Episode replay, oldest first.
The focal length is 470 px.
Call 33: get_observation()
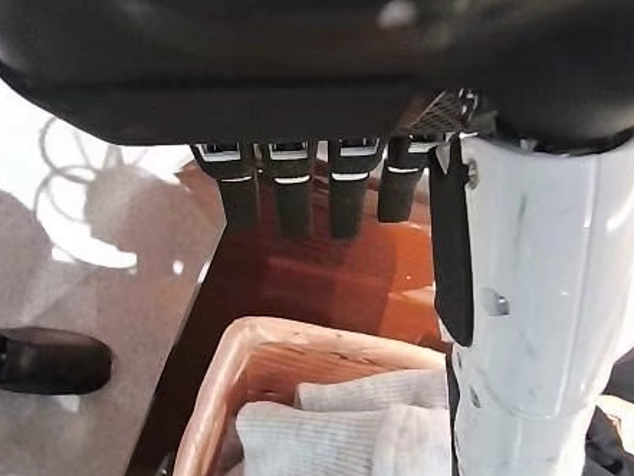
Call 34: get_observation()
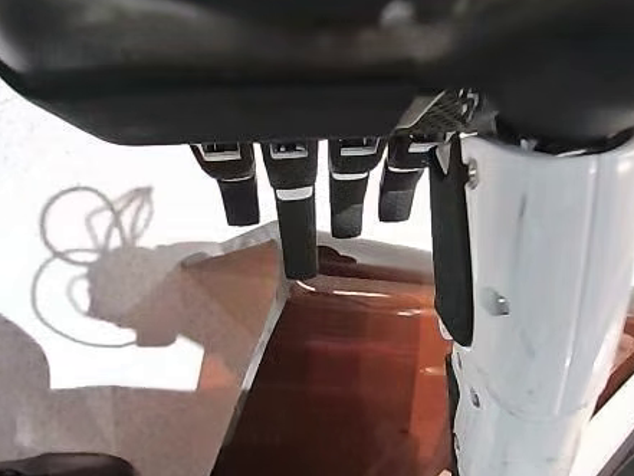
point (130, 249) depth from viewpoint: 48.7 centimetres.
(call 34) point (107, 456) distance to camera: 43.2 centimetres.
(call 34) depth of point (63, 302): 45.4 centimetres.
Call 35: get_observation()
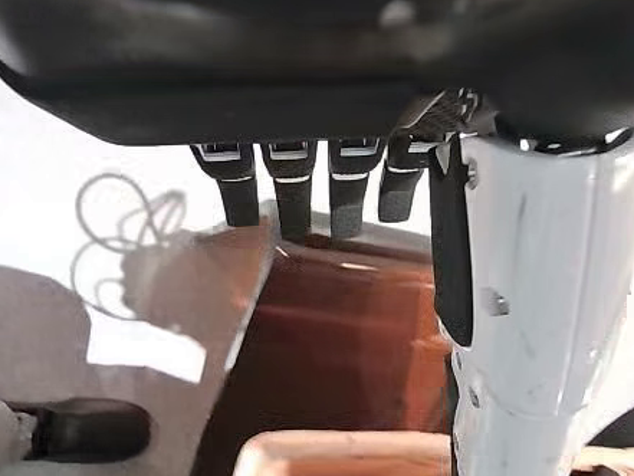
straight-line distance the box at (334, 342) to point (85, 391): 28.3 centimetres.
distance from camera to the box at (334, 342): 58.0 centimetres.
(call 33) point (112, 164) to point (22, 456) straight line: 30.7 centimetres.
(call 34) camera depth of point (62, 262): 46.2 centimetres.
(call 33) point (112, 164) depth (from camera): 50.6 centimetres.
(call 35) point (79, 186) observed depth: 52.1 centimetres.
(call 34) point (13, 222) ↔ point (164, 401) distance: 22.8 centimetres.
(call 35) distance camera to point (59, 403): 46.9 centimetres.
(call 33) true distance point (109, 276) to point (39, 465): 19.8 centimetres.
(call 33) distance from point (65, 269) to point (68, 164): 10.8 centimetres.
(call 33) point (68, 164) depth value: 49.0 centimetres.
